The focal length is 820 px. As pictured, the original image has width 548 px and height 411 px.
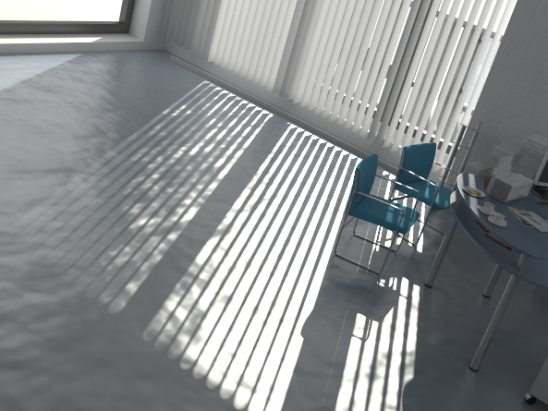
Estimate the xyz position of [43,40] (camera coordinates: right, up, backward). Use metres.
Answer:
(-2.48, 1.78, -8.93)

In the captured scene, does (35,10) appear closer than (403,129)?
No

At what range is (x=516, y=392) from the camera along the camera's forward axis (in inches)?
202

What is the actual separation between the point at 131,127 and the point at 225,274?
2544 mm

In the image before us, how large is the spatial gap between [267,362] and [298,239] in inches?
69.5

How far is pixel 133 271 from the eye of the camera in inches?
205

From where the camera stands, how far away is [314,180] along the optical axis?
7565 mm

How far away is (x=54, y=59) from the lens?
8753 mm

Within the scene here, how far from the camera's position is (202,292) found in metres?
5.21

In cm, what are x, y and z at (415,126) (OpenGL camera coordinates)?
(143, 80, -837)

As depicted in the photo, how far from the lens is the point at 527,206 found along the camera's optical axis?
606 cm

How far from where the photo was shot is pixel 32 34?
8992mm

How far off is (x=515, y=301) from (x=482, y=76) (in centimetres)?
245

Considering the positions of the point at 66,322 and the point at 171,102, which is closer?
the point at 66,322

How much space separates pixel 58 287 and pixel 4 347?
2.28ft

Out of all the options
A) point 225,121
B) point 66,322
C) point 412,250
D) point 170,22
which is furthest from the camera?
point 170,22

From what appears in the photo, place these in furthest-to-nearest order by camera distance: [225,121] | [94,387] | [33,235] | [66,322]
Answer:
[225,121]
[33,235]
[66,322]
[94,387]

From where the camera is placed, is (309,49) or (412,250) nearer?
(412,250)

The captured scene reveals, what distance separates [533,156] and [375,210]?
175 cm

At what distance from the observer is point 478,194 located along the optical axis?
5.53 meters

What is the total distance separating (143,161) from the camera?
6.90m

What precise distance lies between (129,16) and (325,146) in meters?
3.16

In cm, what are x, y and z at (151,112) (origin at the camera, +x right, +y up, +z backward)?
(-120, 91, -806)
